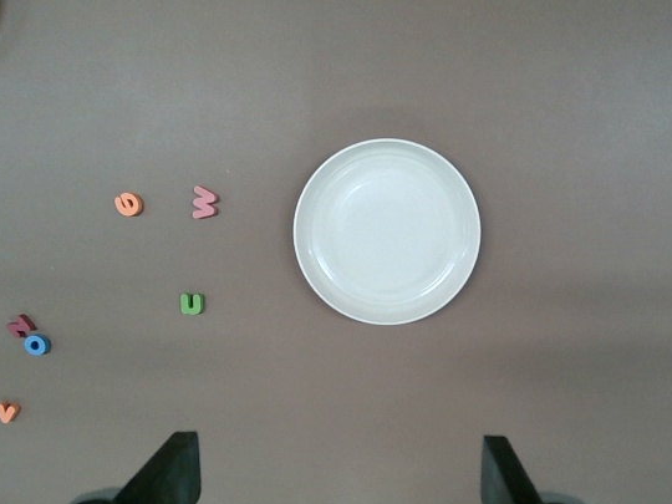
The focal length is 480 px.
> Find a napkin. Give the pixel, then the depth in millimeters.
There isn't a napkin in this view.
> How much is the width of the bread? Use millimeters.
I can't spot any bread.
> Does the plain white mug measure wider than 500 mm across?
I'd need a view that shows the plain white mug, and this one doesn't.
